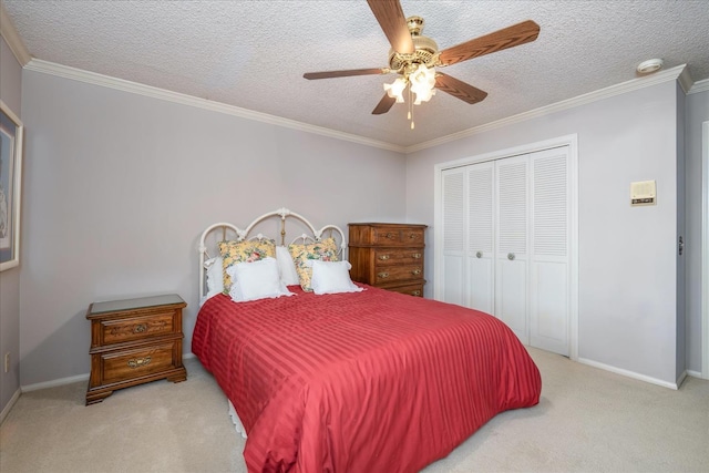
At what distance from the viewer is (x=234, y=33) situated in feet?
6.69

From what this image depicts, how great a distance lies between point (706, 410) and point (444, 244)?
2.61 meters

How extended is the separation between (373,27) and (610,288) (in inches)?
112

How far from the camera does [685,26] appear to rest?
1.93 metres

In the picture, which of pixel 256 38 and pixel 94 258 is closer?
pixel 256 38

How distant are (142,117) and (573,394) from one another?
409 cm

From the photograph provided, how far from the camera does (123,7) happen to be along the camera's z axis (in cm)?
181

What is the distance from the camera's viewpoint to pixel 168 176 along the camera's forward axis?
2928 millimetres

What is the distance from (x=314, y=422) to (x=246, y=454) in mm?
305

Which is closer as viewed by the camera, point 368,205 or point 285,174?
point 285,174

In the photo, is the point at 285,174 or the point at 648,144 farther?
the point at 285,174

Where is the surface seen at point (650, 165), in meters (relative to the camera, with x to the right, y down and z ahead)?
(2.35, -0.56, 2.58)

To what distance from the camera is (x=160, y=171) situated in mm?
2889

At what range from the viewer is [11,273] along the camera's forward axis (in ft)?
7.16

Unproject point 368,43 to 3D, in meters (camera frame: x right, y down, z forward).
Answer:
(0.09, -1.25, 2.12)

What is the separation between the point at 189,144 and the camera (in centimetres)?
303

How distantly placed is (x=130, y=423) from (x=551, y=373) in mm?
3113

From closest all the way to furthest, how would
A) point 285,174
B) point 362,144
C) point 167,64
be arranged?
point 167,64, point 285,174, point 362,144

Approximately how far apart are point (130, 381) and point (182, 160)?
6.11 ft

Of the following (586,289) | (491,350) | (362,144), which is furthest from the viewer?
(362,144)

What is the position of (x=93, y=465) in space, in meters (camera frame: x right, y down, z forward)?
(-1.32, 1.16, 1.64)

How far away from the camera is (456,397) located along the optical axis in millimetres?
1762

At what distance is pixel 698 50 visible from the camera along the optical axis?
7.18ft
